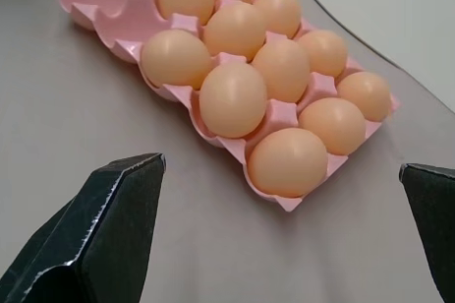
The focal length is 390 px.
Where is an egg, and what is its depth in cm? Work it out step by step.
Position in the image: (288, 161)
Edges: (248, 162), (326, 162)
Span in pixels = 326 - 248 = 78 px
Physical span ≈ 4.3 cm
Distance = focal length · physical span / span in pixels = 390 · 4.3 / 78 = 21.5 cm
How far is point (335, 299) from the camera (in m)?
0.206
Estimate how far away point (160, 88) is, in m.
0.230
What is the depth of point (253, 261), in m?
0.208
